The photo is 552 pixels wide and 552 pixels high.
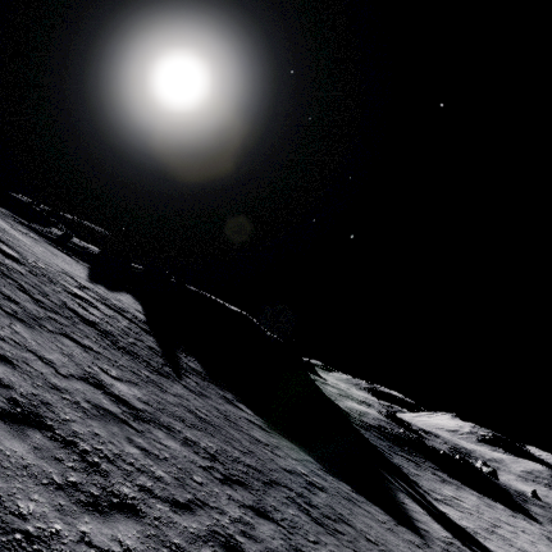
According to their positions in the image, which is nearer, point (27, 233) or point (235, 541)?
point (235, 541)

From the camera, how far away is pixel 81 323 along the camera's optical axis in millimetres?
14079

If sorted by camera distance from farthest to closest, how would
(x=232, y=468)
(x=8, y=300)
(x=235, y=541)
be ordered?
(x=8, y=300), (x=232, y=468), (x=235, y=541)

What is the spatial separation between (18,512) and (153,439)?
14.0ft

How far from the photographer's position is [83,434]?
23.7 feet

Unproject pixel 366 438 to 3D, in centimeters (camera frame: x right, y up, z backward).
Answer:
(763, -1393, -3570)

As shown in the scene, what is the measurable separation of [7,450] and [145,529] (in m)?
2.25

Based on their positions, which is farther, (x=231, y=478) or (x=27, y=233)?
(x=27, y=233)

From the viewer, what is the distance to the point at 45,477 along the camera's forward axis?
554 centimetres

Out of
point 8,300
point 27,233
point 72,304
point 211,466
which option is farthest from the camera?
point 27,233

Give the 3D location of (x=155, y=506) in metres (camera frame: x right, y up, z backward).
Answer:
(-1.96, -3.72, -6.55)

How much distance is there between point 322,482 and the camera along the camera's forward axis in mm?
14115

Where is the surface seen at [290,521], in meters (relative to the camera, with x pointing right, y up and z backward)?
(0.28, -5.52, -9.31)

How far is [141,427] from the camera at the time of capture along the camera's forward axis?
358 inches

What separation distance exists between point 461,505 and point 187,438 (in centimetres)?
2708

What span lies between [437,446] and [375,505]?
44.4m

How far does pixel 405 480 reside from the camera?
25827mm

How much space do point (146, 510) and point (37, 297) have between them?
10078mm

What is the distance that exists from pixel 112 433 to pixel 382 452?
96.9 feet

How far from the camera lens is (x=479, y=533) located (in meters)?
22.4

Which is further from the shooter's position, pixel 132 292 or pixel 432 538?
pixel 132 292

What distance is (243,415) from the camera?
53.1 feet

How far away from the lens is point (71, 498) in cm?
546
